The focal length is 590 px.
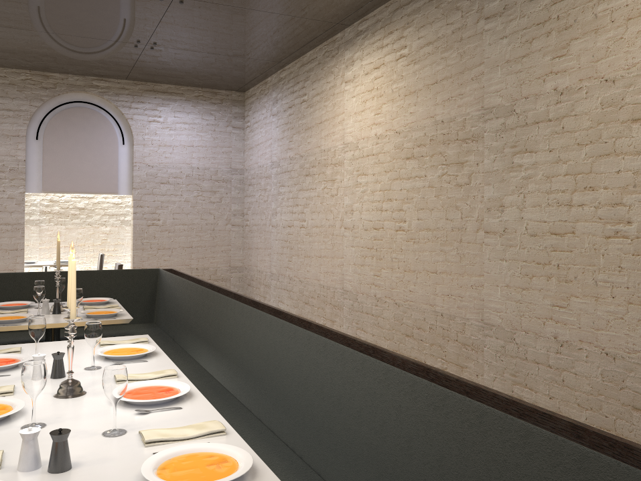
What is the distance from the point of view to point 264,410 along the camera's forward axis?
3174 mm

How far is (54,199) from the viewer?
10858 mm

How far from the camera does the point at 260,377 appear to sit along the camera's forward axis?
10.7 ft

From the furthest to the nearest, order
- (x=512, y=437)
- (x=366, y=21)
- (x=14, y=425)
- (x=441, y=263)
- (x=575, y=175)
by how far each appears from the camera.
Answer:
(x=366, y=21) > (x=441, y=263) > (x=575, y=175) > (x=14, y=425) > (x=512, y=437)

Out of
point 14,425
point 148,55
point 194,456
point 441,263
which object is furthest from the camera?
point 148,55

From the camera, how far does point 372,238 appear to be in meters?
6.60

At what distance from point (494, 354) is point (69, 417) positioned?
3.49 metres

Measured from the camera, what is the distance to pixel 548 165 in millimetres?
4284

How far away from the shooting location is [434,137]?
553cm

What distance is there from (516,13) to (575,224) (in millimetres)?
1728

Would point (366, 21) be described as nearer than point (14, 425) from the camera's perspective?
No

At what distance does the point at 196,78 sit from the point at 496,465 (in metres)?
9.13

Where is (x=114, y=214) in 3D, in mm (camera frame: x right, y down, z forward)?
(-3915, -494, 11308)

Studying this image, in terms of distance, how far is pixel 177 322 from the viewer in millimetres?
5229

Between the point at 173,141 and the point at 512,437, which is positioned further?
the point at 173,141

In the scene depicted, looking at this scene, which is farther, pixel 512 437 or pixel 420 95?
pixel 420 95

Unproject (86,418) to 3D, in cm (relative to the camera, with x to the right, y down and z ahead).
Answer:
(-88, 67, 226)

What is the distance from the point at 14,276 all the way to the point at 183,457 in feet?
15.0

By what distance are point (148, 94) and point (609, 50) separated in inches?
315

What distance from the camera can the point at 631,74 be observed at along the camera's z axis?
3.66 metres

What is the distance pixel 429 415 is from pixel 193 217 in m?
9.01

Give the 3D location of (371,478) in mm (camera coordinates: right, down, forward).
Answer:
(182, 848, 2160)

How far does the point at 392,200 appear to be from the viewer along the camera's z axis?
6225 millimetres
